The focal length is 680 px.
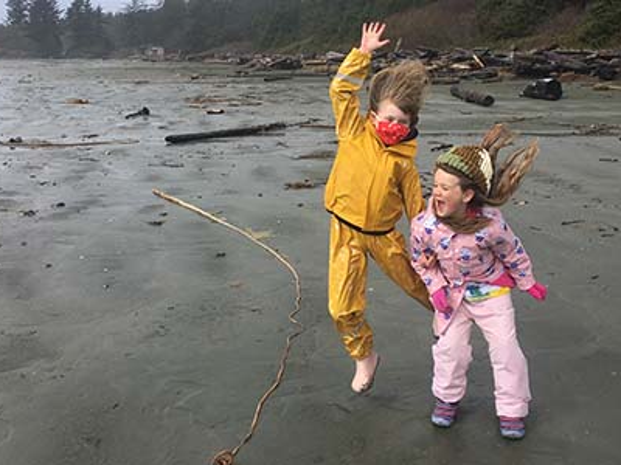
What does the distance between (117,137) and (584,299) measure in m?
9.22

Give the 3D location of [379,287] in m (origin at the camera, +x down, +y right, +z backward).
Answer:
(0.37, 0.46, -4.54)

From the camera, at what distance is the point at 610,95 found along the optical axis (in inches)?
677

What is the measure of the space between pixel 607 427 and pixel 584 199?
406 centimetres

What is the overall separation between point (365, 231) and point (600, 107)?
13.4 meters

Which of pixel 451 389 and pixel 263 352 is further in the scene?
pixel 263 352

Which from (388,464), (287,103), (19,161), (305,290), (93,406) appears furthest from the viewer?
(287,103)

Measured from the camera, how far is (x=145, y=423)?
2.93m

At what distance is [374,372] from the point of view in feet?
10.6

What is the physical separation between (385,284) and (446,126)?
8559 millimetres

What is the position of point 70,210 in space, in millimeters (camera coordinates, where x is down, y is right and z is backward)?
(-216, -2297, -6528)

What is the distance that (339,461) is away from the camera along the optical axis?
263cm

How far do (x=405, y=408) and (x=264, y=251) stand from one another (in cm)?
244

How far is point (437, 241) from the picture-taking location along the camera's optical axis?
9.11ft

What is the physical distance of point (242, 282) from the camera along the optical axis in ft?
15.1

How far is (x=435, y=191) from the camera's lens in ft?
8.85

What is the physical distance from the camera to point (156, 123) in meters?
13.8

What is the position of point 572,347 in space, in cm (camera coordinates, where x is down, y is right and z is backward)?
(60, 136, -351)

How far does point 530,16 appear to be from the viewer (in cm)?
4421

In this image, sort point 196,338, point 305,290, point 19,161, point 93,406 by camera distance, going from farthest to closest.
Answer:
point 19,161 → point 305,290 → point 196,338 → point 93,406

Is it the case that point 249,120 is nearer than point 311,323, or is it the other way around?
point 311,323

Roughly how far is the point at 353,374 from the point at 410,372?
29 centimetres

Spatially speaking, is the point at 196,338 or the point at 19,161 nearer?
the point at 196,338
